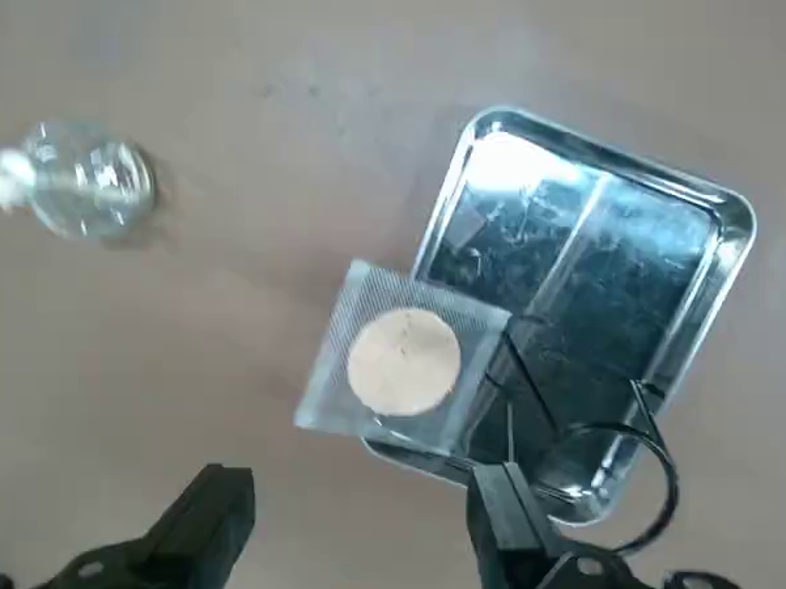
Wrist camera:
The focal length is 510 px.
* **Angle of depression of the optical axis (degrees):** 79°
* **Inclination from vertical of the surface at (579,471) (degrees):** 88°
